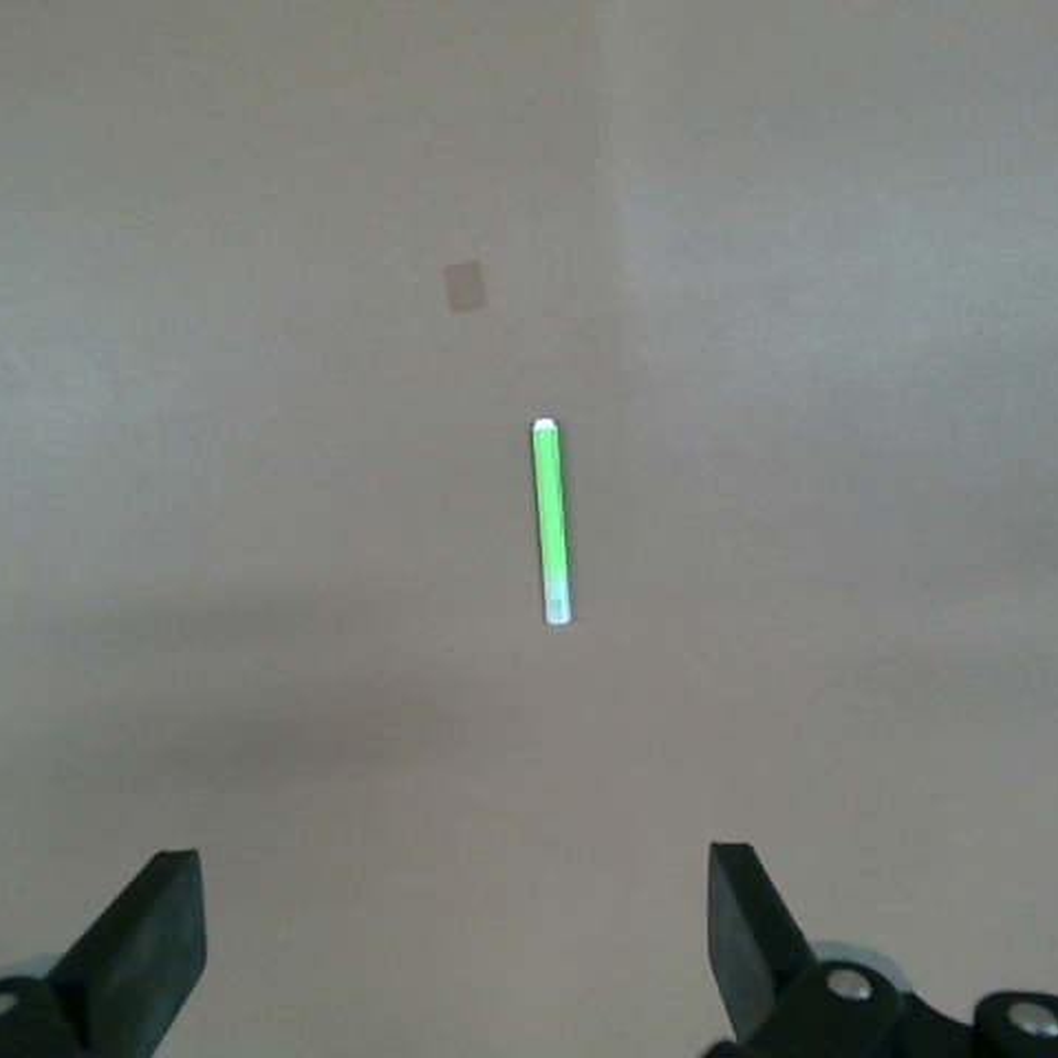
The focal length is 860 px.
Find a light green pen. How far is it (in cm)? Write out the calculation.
Location: (543, 430)
Endpoints: (544, 419), (559, 623)
Span in the image = sqrt((559 - 544)^2 + (623 - 419)^2) = 205 px
True span: about 13.4 cm
Distance = focal length * true span / span in the image = 860 * 13.4 / 205 = 56.2 cm
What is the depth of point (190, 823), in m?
0.59
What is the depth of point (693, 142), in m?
0.53
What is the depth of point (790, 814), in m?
0.58
